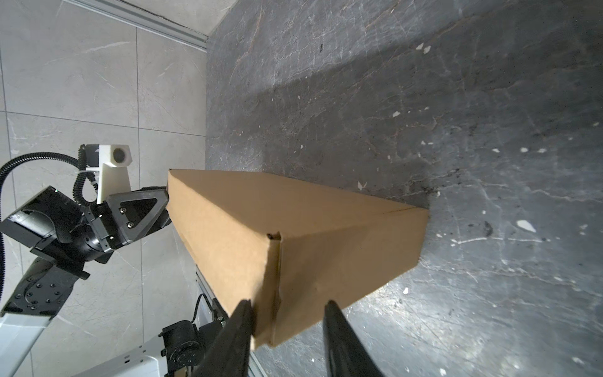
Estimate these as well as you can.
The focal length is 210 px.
- hand-cam up/down offset from the gripper axis to the cardboard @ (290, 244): Up 1 inch.
